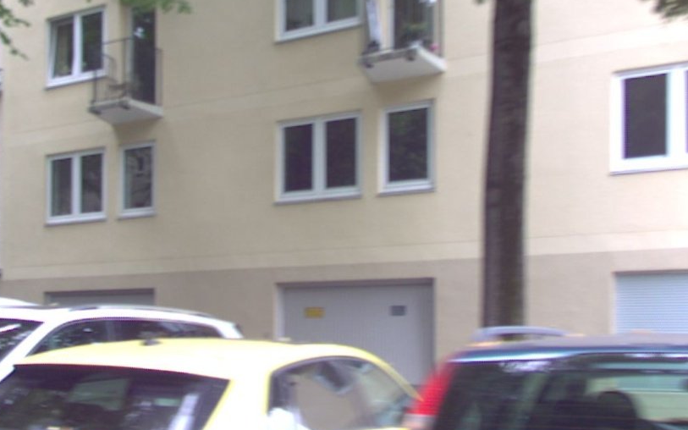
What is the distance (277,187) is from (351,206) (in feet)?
4.84

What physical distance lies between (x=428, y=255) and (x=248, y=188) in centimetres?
356

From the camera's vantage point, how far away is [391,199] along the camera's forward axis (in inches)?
551

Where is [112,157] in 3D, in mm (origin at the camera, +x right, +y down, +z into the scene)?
(-4584, -1103, 16486)

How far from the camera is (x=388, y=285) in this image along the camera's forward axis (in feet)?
45.8

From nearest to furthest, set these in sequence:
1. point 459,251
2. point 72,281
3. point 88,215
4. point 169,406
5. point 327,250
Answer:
point 169,406, point 459,251, point 327,250, point 72,281, point 88,215

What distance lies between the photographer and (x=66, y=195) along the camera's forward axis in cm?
1903

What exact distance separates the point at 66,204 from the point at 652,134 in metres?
12.2

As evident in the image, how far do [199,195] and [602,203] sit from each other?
22.8ft

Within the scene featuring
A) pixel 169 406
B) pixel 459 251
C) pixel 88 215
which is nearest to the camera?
pixel 169 406

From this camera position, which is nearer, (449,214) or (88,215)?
(449,214)

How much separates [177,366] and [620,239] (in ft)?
33.7

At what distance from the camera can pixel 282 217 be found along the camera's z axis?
14.8 meters

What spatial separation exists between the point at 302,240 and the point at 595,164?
4.75m

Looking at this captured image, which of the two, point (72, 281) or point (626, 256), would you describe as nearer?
point (626, 256)

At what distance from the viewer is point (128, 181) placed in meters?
16.7

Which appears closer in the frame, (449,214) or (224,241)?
(449,214)

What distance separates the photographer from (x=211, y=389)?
3168 mm

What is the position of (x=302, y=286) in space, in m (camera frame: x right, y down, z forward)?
(-0.73, 1.20, 14.56)

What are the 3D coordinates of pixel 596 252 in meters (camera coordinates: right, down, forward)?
(3.57, 0.55, 12.62)

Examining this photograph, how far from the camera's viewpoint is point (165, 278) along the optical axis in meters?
15.6

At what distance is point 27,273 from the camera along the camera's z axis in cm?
1711

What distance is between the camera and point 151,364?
3.33 m
